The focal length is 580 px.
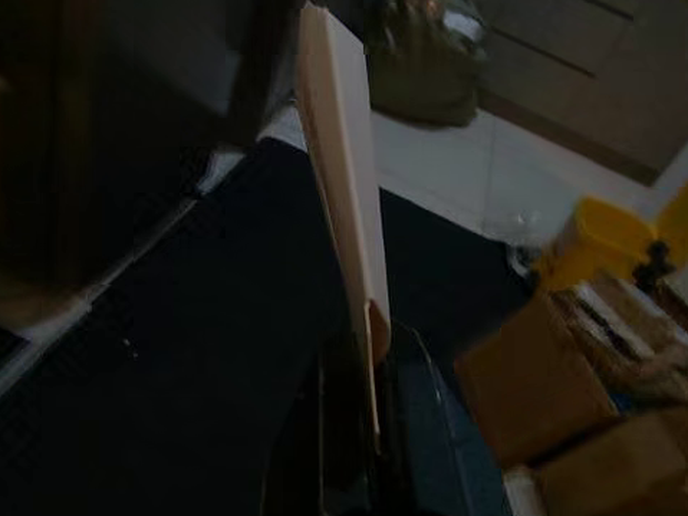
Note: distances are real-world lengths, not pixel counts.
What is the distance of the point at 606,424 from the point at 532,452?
121 mm

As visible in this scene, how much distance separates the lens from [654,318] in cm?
94.9

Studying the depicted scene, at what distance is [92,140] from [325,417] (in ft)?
2.875

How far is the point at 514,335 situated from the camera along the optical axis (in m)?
1.063

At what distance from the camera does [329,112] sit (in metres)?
0.079

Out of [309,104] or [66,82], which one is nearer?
[309,104]

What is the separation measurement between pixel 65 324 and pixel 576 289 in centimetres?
89.1

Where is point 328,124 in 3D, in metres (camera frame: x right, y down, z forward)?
(-0.002, -0.018, 0.079)

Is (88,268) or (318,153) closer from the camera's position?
(318,153)

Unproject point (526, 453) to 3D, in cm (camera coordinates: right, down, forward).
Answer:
(29.1, 31.2, 94.9)

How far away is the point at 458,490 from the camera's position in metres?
0.067

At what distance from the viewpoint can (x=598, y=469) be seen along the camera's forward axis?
0.864m

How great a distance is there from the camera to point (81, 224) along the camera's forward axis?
93.1 centimetres

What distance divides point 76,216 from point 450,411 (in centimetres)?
94.6

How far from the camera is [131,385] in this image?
0.951 m

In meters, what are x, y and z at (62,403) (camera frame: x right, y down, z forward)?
(-0.436, 0.225, 0.888)

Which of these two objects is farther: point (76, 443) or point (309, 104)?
point (76, 443)

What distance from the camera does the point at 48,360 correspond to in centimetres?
93.5

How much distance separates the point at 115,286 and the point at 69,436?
326 millimetres

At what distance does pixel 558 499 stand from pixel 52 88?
0.933 metres

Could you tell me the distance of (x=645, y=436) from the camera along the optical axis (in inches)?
33.49
